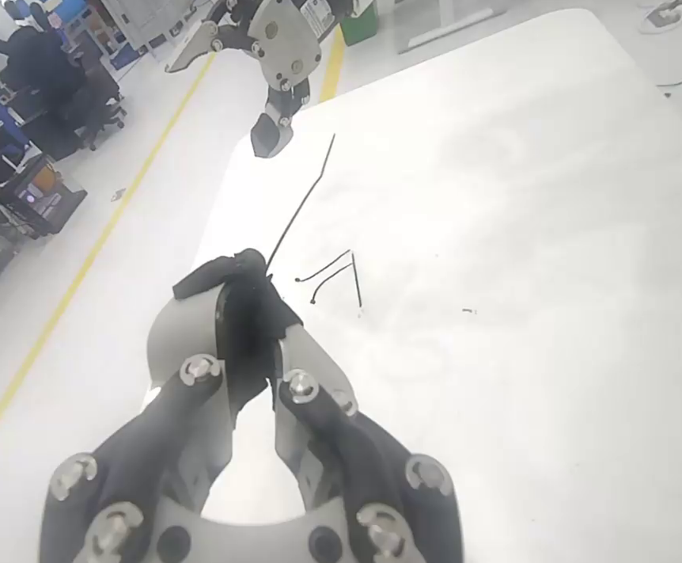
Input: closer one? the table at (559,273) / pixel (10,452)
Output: the table at (559,273)
